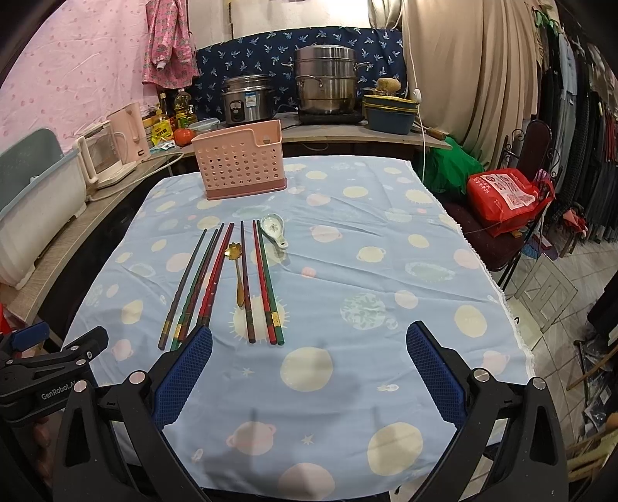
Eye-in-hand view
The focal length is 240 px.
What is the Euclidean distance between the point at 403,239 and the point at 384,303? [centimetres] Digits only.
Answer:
13.3
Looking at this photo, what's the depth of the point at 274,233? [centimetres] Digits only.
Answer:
37.7
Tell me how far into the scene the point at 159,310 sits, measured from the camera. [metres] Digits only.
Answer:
0.273
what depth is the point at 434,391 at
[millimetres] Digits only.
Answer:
76
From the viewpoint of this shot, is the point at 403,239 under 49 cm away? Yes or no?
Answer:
Yes.
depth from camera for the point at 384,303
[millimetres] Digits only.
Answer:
269
